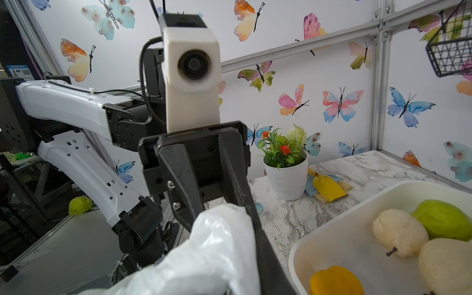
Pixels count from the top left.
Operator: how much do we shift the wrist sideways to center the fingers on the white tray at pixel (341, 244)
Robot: right: 197mm
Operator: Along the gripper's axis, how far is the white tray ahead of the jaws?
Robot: roughly 142mm
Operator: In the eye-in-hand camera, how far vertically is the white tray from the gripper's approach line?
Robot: down: 207mm
